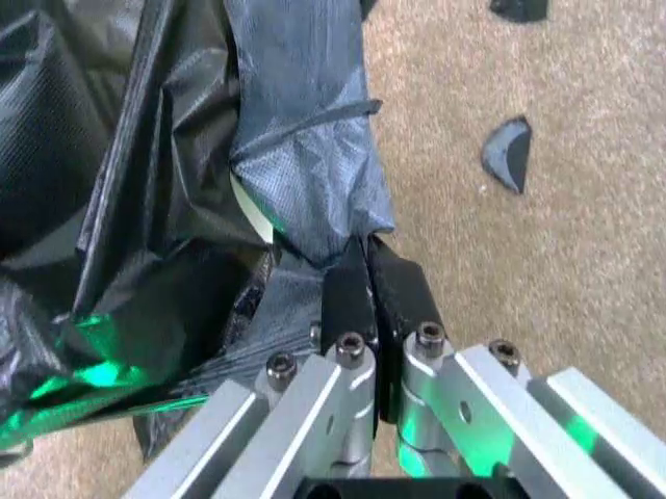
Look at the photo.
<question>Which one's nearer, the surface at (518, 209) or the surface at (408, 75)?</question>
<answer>It looks like the surface at (518, 209) is nearer.</answer>
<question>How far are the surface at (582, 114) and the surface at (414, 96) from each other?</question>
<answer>It's about 170 millimetres.</answer>
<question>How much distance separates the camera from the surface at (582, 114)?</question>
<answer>346 millimetres.</answer>
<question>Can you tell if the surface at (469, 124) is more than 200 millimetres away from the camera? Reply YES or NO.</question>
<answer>YES</answer>
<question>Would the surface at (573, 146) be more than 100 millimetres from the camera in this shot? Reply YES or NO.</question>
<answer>YES</answer>
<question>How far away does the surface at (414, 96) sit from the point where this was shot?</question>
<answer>383 millimetres from the camera.</answer>
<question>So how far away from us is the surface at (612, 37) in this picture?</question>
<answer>360 millimetres, roughly.</answer>
